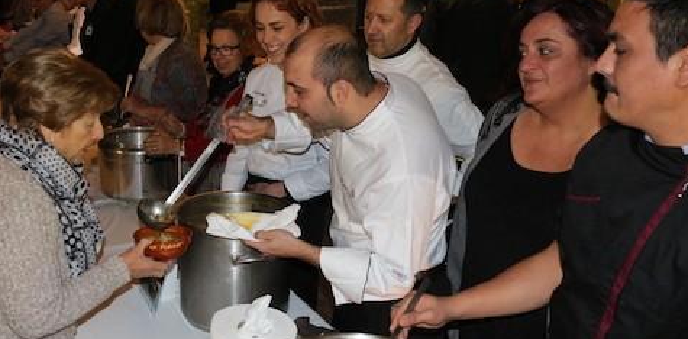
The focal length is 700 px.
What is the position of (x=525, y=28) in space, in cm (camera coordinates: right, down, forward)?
(57, -45, 231)

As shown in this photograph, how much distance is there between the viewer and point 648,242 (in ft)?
4.55

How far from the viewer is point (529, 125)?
2.31 meters

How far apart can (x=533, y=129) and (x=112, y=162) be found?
1.65m

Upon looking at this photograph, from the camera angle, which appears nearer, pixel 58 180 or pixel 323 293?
pixel 58 180

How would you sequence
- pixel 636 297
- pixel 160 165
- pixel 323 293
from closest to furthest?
pixel 636 297 < pixel 160 165 < pixel 323 293

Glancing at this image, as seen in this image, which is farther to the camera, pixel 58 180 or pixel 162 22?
pixel 162 22

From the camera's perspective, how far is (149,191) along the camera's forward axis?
2.86 m

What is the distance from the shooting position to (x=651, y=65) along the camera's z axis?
1332 millimetres

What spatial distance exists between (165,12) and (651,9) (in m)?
3.08

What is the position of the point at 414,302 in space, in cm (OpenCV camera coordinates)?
(16, 31, 166)

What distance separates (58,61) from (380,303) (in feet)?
3.72

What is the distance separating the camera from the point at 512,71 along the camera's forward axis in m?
2.55

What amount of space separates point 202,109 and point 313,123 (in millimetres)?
1654

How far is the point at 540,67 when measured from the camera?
220 cm

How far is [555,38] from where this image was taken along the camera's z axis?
7.24ft

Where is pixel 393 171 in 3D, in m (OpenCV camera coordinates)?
(0.13, 0.01, 1.94)

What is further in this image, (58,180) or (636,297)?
(58,180)

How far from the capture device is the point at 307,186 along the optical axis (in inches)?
116

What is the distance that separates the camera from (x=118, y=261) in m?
1.77

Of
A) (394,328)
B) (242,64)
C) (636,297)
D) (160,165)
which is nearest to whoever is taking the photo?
(636,297)

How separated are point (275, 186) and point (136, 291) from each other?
35.7 inches

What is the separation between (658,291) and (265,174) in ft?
6.13
